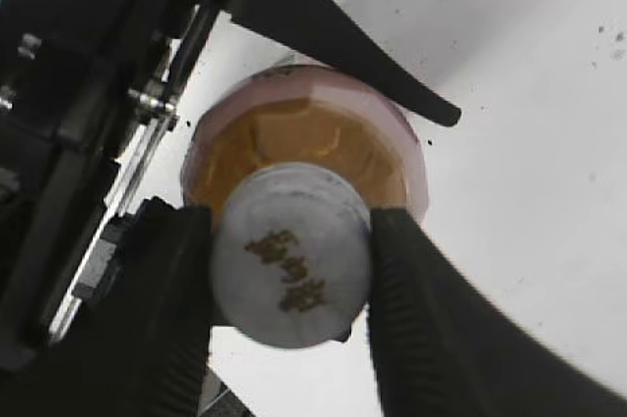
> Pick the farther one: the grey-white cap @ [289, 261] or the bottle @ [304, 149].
The bottle
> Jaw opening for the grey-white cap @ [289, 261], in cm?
About 2.6 cm
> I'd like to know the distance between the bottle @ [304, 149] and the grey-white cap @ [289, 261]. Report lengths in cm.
About 4.0 cm
